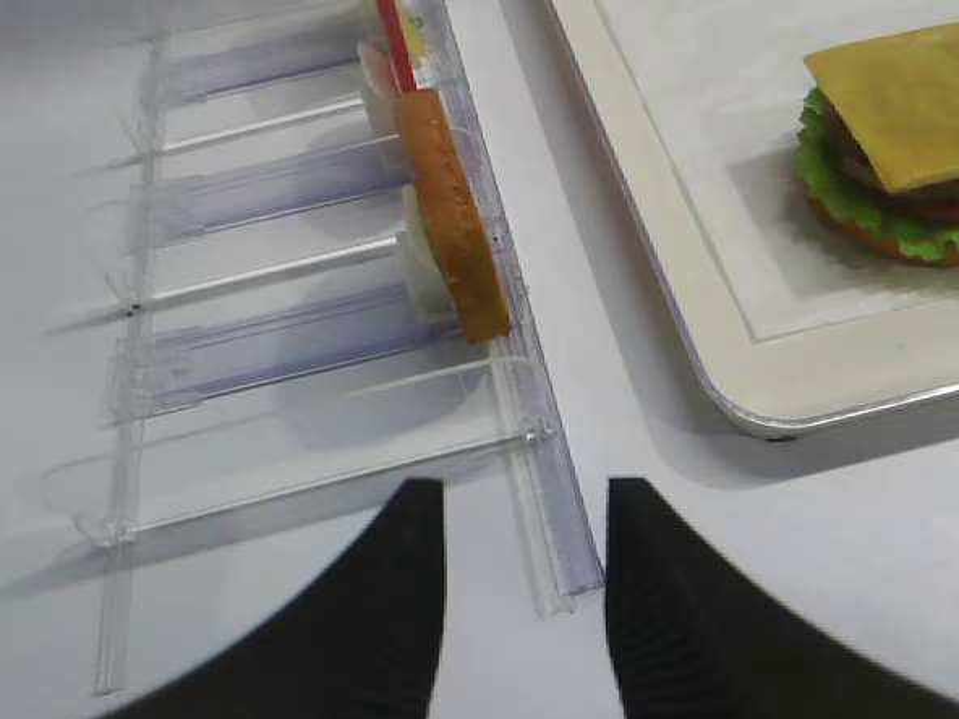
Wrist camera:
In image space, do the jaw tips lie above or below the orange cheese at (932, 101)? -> In the image, the jaw tips are below the orange cheese at (932, 101).
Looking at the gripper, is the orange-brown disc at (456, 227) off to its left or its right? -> Left!
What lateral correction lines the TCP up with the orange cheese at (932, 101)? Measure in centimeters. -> That's 17 centimeters right.
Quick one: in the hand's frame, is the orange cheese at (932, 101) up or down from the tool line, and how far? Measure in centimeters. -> You'd move 5 centimeters up.
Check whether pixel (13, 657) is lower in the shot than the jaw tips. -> Yes.
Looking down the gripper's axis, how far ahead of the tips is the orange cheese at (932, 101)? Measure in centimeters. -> 23 centimeters in the pointing direction.
